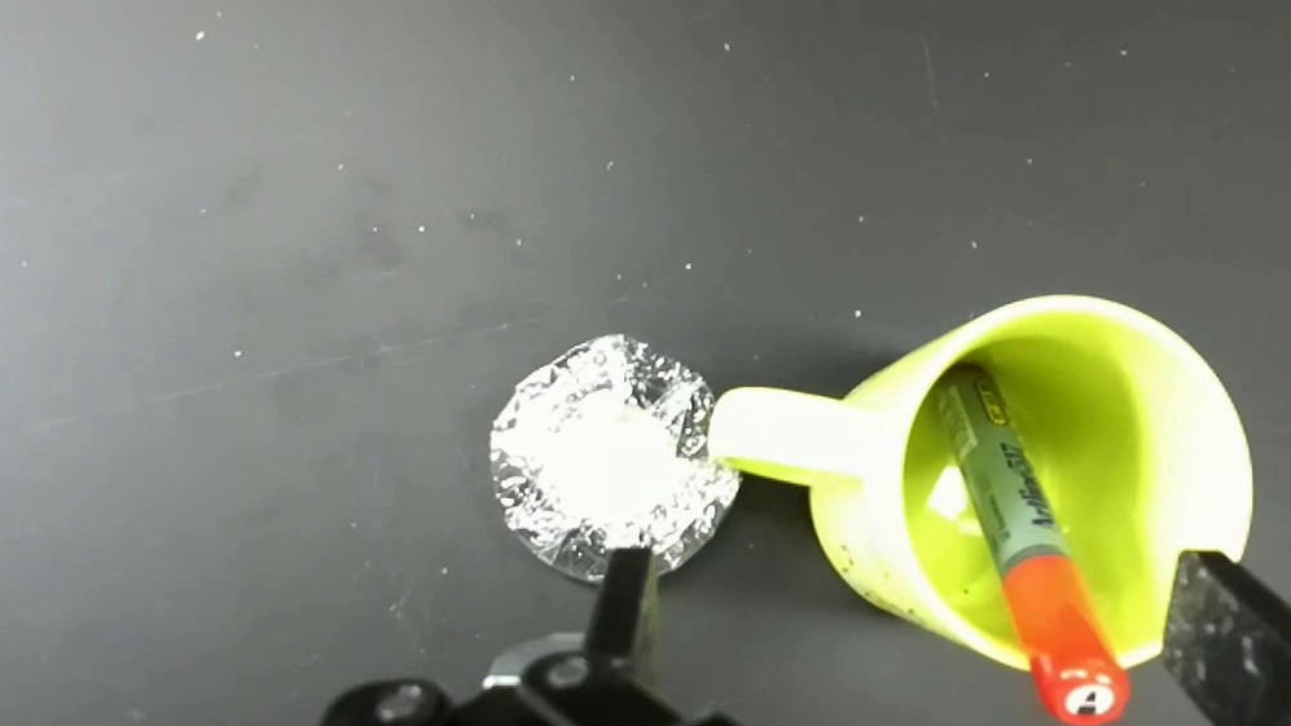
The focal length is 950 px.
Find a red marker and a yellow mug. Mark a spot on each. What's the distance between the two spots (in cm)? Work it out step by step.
Red marker: pixel (1021, 532), depth ≈ 21.9 cm
Yellow mug: pixel (1110, 441), depth ≈ 25.3 cm
Offset in the image plane ≈ 4.0 cm
Depth offset = 25.3 - 21.9 = 3.4 cm
Total distance = √(offset in the image plane² + depth offset²) = √(4.0² + 3.4²) = 5.2 cm
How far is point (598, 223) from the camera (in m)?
0.30
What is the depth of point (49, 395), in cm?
27.5
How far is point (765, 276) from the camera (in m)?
0.30
